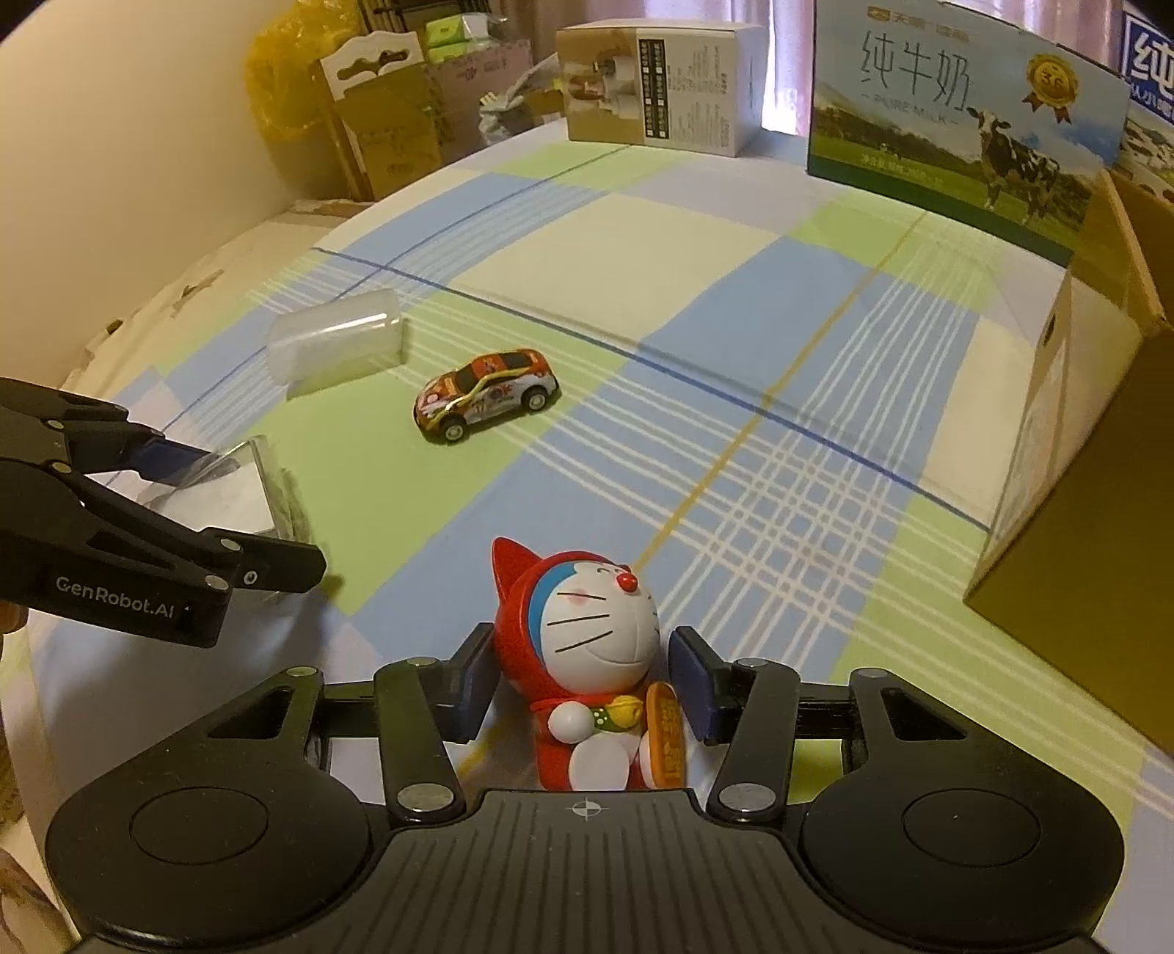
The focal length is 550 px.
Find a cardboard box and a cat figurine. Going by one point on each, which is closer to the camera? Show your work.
Cardboard box: pixel (679, 84), depth ~ 38.9 cm
Cat figurine: pixel (577, 630), depth ~ 11.5 cm
Compare the depths: 11.5 < 38.9
Closer to the camera: cat figurine
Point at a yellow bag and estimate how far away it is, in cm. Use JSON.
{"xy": [283, 104], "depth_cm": 99.6}
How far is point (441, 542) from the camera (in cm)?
20.2
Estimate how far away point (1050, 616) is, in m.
0.131
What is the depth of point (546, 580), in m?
0.122
